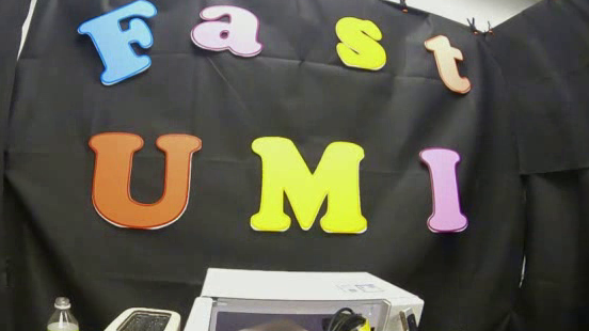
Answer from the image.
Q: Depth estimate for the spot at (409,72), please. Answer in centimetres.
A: 111.2 cm.
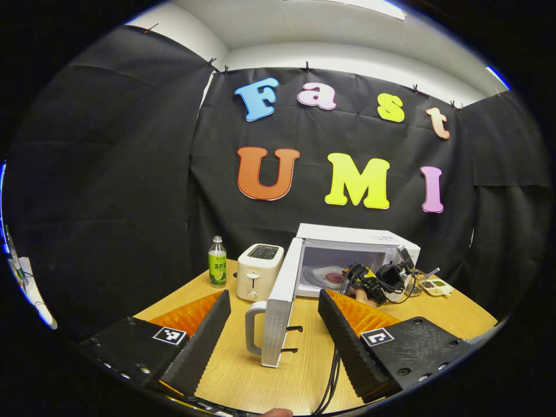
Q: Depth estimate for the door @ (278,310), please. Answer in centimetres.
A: 18.5 cm.
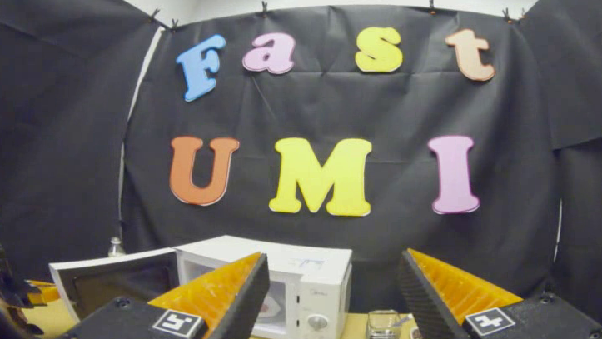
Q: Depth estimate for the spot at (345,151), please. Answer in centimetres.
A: 94.9 cm.
